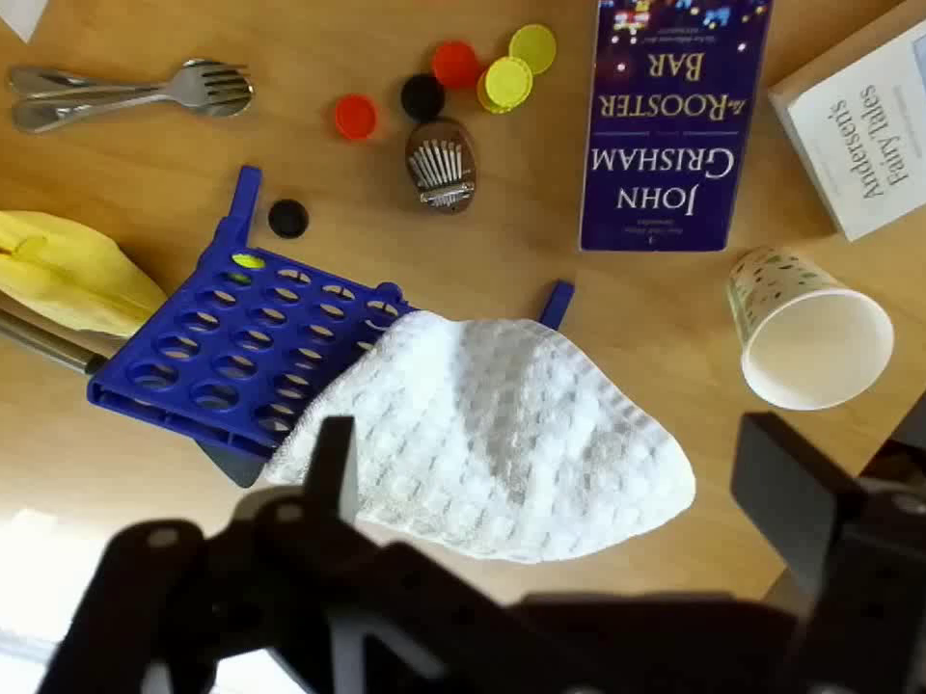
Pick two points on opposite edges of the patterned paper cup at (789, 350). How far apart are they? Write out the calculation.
Physical size: about 9.2 cm
Opposite edges: (761, 398), (833, 277)
Size in the image = sqrt((833 - 761)^2 + (398 - 277)^2) = 141 px
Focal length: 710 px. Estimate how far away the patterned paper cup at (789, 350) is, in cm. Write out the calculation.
Depth = focal length * physical size / size in the image = 710 * 9.2 / 141 = 46.3 cm
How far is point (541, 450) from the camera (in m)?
0.417
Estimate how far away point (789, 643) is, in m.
0.084
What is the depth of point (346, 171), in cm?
55.0
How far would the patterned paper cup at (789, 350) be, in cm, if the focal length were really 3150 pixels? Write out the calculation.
Depth = focal length * physical size / size in the image = 3150 * 9.2 / 141 = 205.5 cm
